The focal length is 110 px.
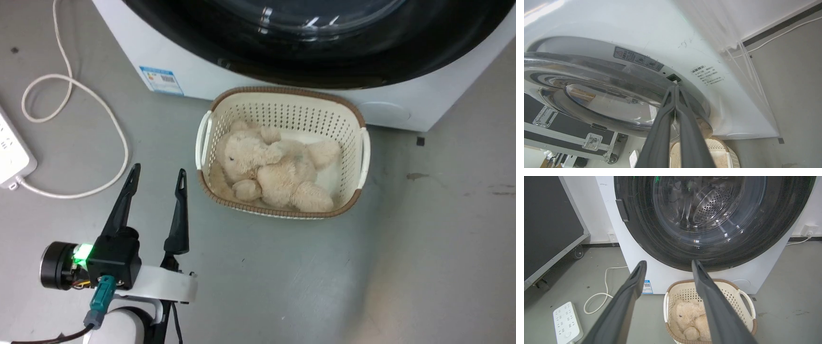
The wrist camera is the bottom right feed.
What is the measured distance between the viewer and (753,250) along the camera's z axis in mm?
355

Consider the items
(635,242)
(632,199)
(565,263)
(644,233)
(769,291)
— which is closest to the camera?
(632,199)

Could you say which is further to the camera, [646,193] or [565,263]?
[565,263]

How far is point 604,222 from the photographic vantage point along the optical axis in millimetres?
975

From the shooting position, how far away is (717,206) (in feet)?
1.195

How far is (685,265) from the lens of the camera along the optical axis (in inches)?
16.60

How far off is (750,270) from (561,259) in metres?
1.487

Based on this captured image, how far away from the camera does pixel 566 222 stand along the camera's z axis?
2.718 feet

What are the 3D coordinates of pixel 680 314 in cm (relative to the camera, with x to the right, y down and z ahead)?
(2.9, 21.7, 43.2)

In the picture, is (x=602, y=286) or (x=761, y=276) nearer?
(x=761, y=276)

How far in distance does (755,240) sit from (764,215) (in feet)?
0.241

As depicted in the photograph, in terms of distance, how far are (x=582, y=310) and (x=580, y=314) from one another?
0.074 ft

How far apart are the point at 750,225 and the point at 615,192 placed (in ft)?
1.289

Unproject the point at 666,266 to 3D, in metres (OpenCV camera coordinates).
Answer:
(-0.027, 0.042, 0.482)

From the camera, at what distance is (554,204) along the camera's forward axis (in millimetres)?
731

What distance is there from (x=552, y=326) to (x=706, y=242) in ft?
2.762

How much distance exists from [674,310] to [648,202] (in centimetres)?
40.0

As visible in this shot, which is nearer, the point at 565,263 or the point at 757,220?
the point at 757,220

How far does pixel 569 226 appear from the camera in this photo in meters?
0.853

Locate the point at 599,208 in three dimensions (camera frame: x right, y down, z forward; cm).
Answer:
(-59.1, -39.5, 90.0)

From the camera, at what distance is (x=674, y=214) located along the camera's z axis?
1.252 ft

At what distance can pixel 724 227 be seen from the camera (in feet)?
1.315

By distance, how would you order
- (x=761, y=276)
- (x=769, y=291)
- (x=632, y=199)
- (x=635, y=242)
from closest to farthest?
(x=632, y=199), (x=635, y=242), (x=761, y=276), (x=769, y=291)
